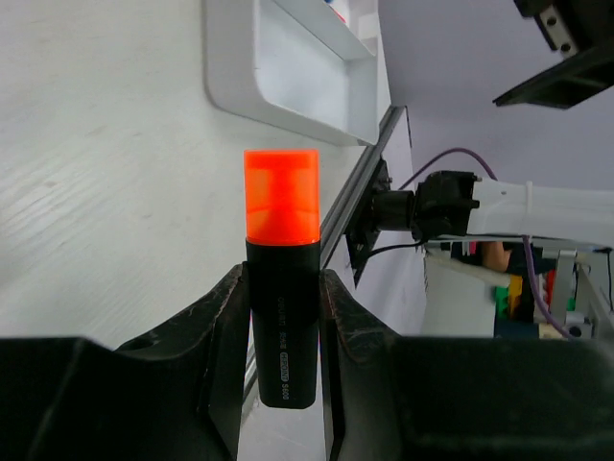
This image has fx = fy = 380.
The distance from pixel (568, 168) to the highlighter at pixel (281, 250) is 31in.
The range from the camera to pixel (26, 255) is 7in.
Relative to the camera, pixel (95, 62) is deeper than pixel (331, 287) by 3in.
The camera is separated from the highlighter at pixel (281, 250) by 5in.
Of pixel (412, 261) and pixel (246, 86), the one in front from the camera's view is pixel (246, 86).
